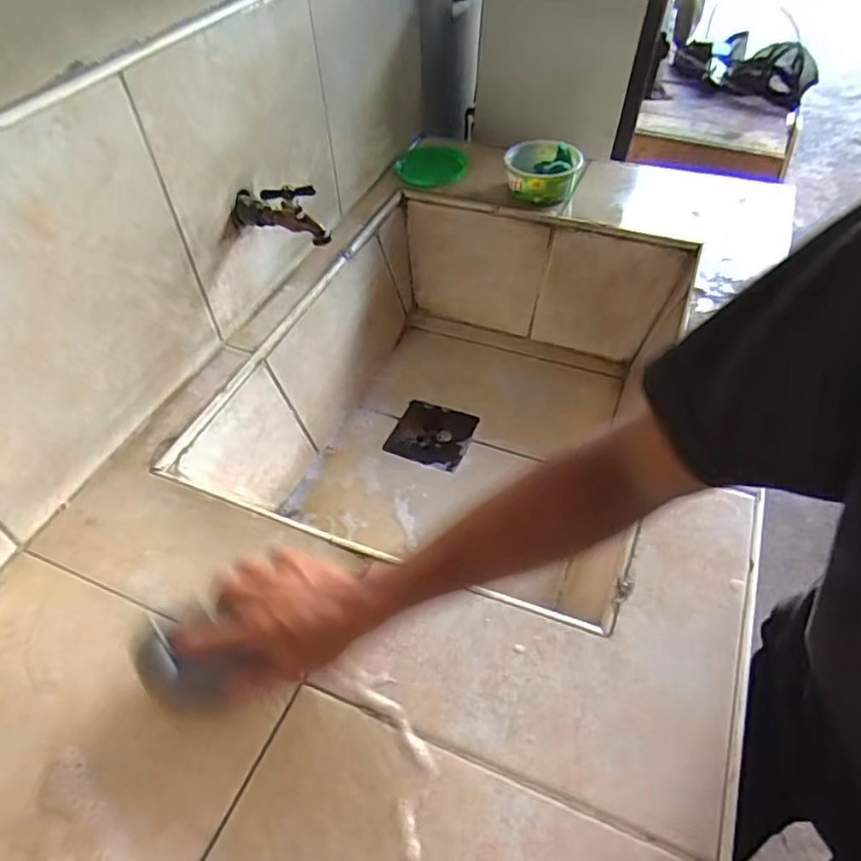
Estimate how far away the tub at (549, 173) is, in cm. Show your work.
Edge pixels: (503, 165), (584, 165)
Real size ≈ 12.1 cm
Apparent size = 584 − 503 = 81 px
Focal length ≈ 600 px
Distance from the camera = focal length × real size / apparent size = 600 × 12.1 / 81 = 89.6 cm
